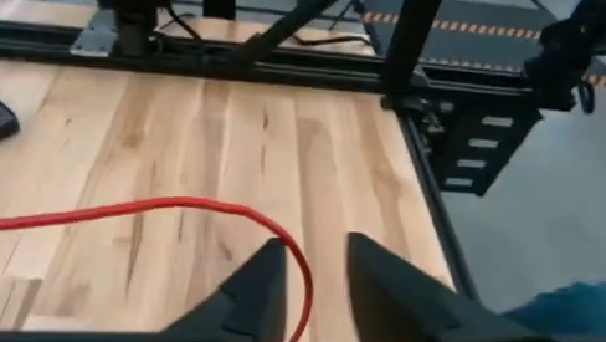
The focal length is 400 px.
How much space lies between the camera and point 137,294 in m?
0.331

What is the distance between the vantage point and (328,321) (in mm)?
343

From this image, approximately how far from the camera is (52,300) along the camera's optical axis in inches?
12.38

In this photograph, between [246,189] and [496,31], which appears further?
[496,31]

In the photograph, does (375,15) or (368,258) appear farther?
(375,15)

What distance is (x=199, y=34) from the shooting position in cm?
65.0

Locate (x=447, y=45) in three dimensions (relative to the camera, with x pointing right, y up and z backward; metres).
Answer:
(0.880, 0.767, -2.550)

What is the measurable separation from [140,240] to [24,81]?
0.318 m

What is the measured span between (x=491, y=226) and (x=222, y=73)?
1.412 metres

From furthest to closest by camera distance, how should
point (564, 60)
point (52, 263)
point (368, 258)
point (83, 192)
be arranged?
point (564, 60), point (83, 192), point (52, 263), point (368, 258)

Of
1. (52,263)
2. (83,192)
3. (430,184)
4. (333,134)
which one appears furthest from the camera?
(333,134)

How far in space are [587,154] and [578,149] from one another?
49 millimetres

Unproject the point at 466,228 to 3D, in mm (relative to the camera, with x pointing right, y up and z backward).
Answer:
(635, -225, -1607)

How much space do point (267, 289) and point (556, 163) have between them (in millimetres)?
2301

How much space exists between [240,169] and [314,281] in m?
0.158

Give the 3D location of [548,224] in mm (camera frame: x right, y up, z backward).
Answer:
(998, -220, -1695)

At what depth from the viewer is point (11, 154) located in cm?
41.8

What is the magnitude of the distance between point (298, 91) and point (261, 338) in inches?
21.59

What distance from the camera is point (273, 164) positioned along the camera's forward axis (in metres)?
0.472

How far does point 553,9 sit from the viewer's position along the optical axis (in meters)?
3.297

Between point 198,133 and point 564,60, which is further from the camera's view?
point 564,60

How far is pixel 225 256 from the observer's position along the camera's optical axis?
14.63 inches

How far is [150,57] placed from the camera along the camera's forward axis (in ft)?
1.825
